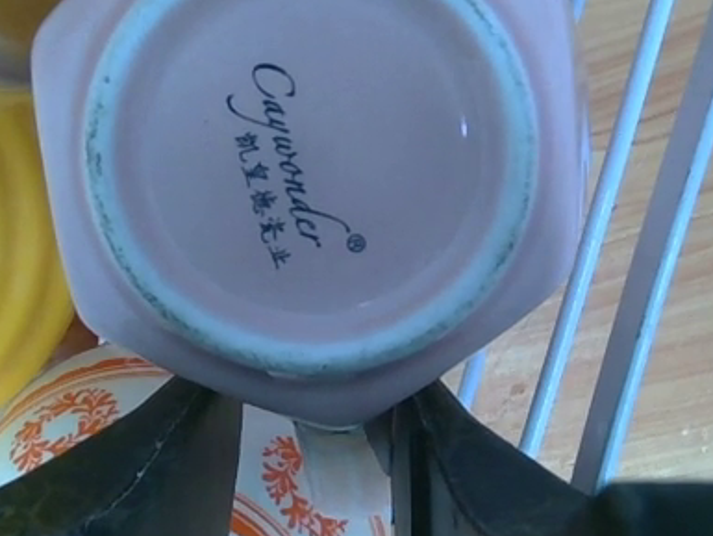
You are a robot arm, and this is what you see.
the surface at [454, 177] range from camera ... 0.087 metres
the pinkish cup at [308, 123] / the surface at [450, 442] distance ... 0.041 metres
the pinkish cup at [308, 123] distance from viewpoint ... 0.085 metres
